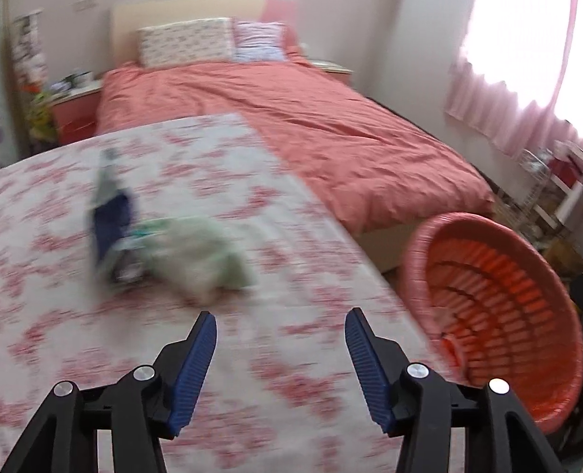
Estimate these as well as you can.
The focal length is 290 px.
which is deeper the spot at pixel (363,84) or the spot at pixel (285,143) The spot at pixel (363,84).
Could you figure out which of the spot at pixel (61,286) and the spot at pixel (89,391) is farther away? The spot at pixel (61,286).
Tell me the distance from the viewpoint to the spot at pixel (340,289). About 211 mm.
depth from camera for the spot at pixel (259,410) About 141 mm.
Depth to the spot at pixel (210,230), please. About 197 mm.
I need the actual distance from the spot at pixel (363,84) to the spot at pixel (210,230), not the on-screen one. About 3273 mm.
